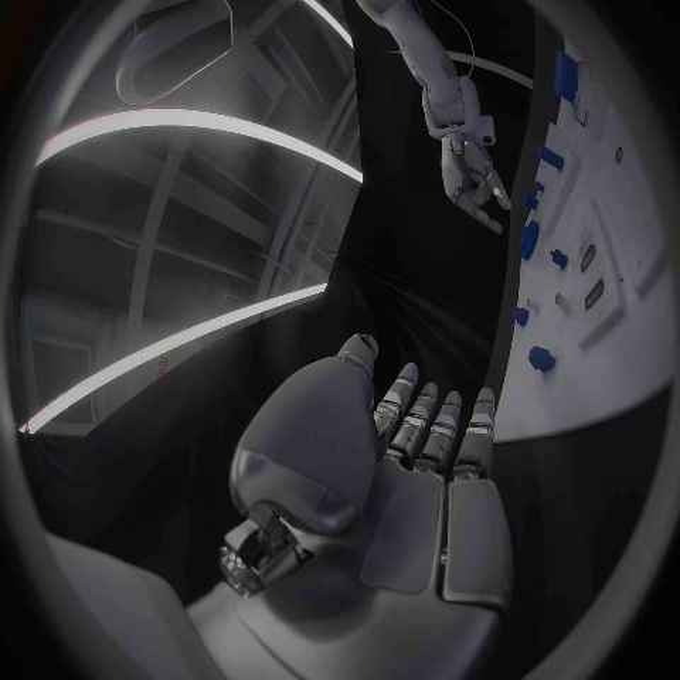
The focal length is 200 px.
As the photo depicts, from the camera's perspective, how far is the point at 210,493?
0.409 metres

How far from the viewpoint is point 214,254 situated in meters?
1.889

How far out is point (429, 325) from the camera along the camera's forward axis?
3.463 ft

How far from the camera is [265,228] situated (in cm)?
228.3

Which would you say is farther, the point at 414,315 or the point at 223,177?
the point at 223,177

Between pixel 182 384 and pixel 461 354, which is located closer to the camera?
pixel 182 384

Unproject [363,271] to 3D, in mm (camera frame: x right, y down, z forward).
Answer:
(148, -413, 1398)

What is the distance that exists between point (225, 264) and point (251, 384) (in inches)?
75.20

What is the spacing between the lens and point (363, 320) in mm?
1175

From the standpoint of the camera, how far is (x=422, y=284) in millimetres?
1190

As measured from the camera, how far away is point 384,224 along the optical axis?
1.361m

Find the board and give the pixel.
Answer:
(624, 356)

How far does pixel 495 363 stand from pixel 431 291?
1015 mm

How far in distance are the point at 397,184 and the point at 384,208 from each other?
191 millimetres

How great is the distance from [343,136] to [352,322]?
2495 mm

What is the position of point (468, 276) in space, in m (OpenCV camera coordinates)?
(0.768, -0.316, 1.029)

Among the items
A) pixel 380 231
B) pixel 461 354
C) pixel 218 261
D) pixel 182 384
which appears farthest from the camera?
pixel 218 261

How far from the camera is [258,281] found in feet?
8.364
